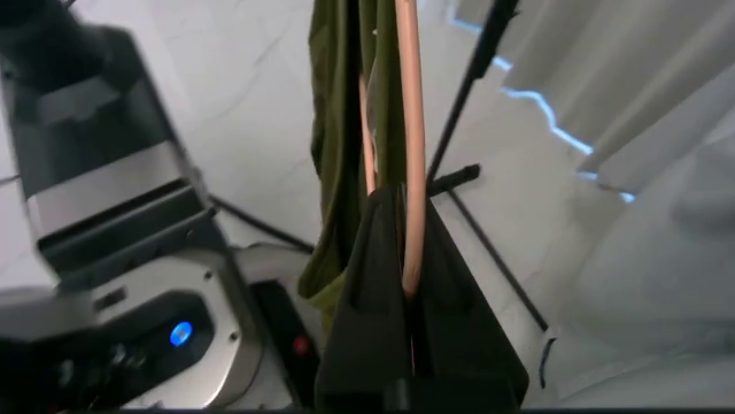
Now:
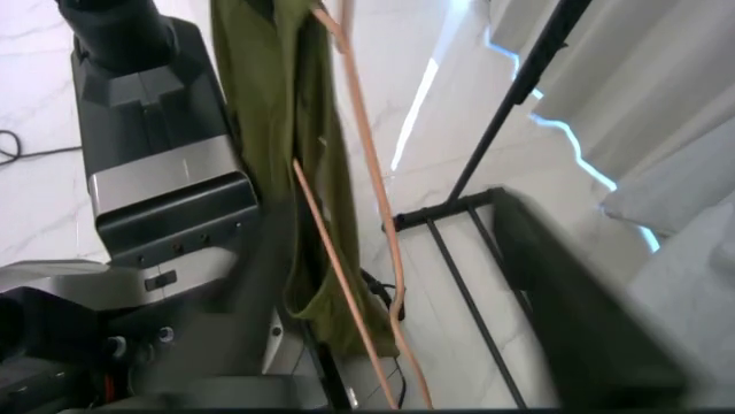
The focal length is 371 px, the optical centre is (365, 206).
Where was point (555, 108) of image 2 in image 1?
[525, 78]
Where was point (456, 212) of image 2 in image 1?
[433, 193]
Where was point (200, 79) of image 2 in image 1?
[136, 87]
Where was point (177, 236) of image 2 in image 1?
[127, 250]
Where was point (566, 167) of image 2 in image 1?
[540, 138]
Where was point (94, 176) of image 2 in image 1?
[33, 198]
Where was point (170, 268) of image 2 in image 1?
[120, 285]
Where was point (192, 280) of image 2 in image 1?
[143, 294]
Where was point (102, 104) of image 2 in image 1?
[34, 123]
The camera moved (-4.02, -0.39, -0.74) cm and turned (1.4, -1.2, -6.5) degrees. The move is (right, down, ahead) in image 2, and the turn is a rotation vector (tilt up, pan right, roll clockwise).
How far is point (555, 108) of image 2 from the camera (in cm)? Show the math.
Match in image 1: (525, 78)
Lens distortion: small
Corrected for the turn = (525, 78) rotated by (-1.4, 1.2, 6.5) degrees = (546, 106)
Parallax in x = 546 − 555 = -9 px, too small to triangulate
Depth ≈ 134.4 cm
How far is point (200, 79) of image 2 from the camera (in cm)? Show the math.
Match in image 1: (136, 87)
Lens distortion: small
Corrected for the turn = (136, 87) rotated by (-1.4, 1.2, 6.5) degrees = (162, 74)
Parallax in x = 162 − 200 = -38 px
Pixels from centre = 162 − 365 = -203 px
Depth = (focal length × move right − pixels from centre × move ahead) / parallax = (371 × (-4.02) − (-203) × (-0.74)) / (-38) = (-1491.42 − 150.22) / (-38) = -1641.64 / (-38) = 43.2 cm
